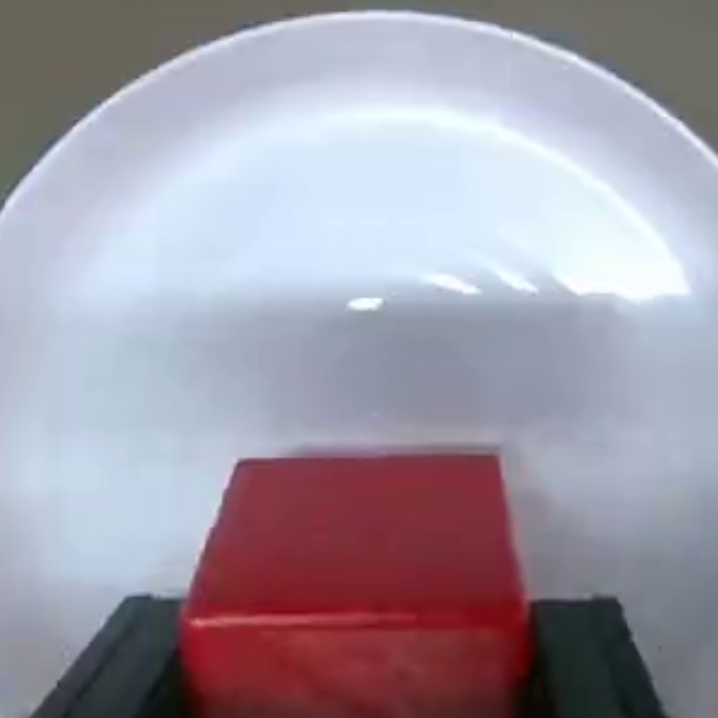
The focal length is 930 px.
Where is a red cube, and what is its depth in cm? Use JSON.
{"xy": [359, 616], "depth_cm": 12.5}
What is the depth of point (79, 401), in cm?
20.1
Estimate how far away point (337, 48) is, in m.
0.18
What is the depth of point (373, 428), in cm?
19.5
